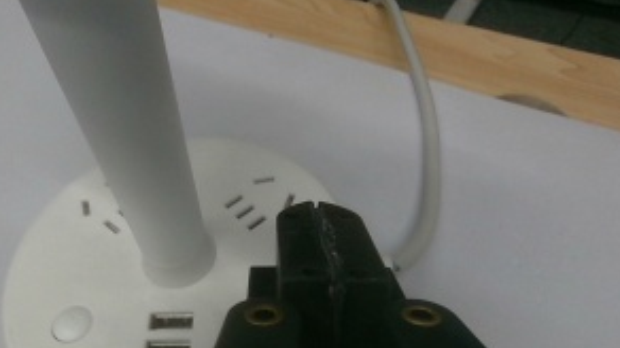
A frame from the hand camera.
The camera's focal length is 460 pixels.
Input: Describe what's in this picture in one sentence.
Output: A black gripper is in front of a round white base with power sockets, USB ports, a round button and a pole rising from it, with a pale cable behind on a light surface.
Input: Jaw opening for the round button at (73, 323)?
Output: approx. 0.4 inches
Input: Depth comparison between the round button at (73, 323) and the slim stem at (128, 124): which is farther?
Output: the round button
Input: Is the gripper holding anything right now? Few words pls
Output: No, nothing held
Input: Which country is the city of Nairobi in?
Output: Nairobi is in Kenya.
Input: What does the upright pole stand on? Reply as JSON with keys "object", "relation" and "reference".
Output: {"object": "upright pole", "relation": "on", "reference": "round white base with sockets"}
